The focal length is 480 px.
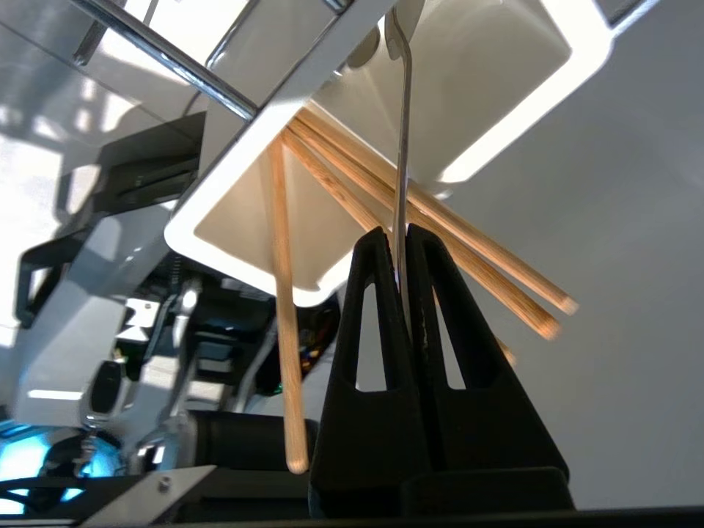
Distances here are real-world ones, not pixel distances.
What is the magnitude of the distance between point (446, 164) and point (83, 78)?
2.288ft

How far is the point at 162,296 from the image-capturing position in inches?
28.05

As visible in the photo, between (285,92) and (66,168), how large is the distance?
2.534ft

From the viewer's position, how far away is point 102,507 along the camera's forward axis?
1.242 ft

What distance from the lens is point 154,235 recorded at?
592 millimetres

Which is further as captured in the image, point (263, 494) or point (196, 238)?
point (263, 494)

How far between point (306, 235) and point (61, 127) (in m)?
0.691

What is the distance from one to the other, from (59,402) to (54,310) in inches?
8.10

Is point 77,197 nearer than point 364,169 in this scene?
No

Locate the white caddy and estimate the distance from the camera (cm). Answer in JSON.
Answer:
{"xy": [521, 111], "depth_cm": 17.1}

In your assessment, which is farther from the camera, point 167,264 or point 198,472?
point 167,264

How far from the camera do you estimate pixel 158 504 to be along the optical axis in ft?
1.316

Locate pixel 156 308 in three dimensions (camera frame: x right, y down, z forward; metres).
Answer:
(-0.304, 0.069, 0.736)

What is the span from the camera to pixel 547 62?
0.547ft

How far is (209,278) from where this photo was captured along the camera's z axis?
27.11 inches

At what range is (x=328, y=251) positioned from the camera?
215 millimetres

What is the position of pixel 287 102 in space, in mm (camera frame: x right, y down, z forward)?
(-21, -52, 154)

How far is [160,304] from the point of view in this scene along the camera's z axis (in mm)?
725

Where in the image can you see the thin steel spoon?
(404,133)
